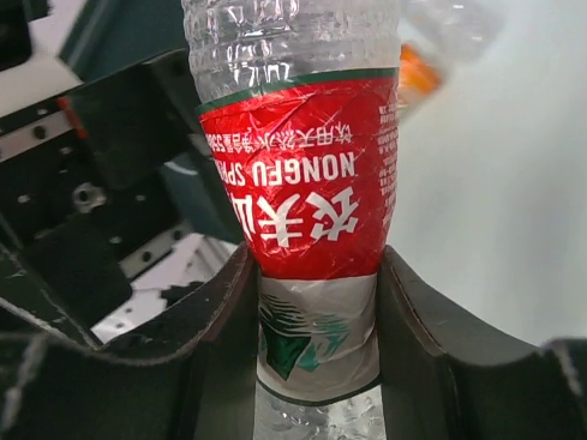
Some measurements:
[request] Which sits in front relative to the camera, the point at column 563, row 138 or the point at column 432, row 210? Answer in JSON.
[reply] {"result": "point at column 563, row 138"}
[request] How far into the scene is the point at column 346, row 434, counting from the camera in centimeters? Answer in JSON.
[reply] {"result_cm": 13.8}
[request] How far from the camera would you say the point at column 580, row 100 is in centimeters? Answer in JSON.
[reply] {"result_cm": 40.0}
